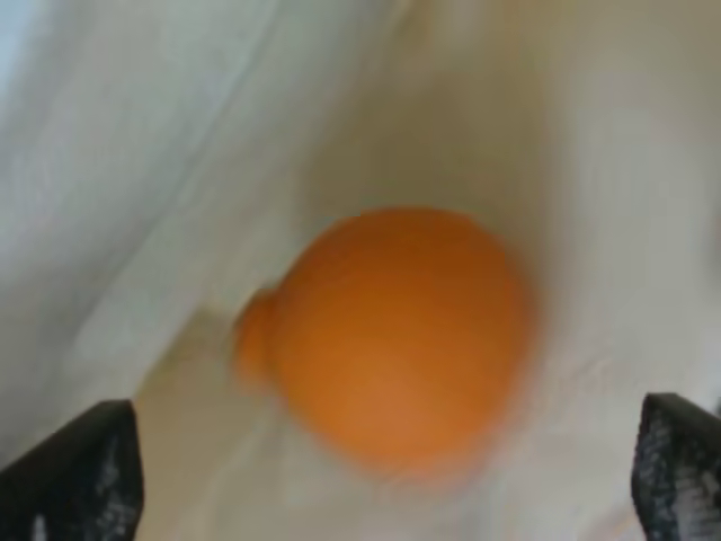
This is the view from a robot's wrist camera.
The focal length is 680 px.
[INFO] the surface at (x=92, y=431) camera depth: 102 mm.
[INFO] the surface at (x=631, y=438) → the surface at (x=89, y=502) length: 183 mm.
[INFO] distance from camera to the surface at (x=78, y=444): 98 mm.
[INFO] camera depth of the surface at (x=36, y=460): 93 mm.
[INFO] the surface at (x=631, y=438) depth estimate: 228 mm.
